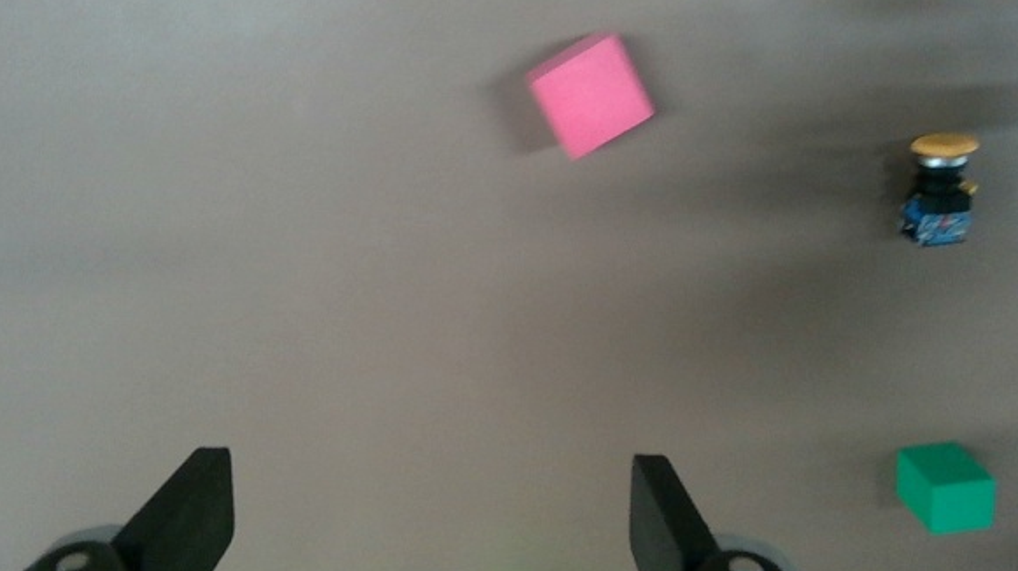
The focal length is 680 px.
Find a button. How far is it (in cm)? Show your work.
Location: (941, 183)
Edges: (934, 245), (942, 133)
Size in pixels = √((942 − 934)² + (245 − 133)²) = 112 px
Real size ≈ 8.3 cm
Distance from the camera = focal length × real size ÷ size in pixels = 680 × 8.3 ÷ 112 = 50.4 cm
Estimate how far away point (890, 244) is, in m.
0.532
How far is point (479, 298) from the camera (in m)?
0.550
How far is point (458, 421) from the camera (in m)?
0.587
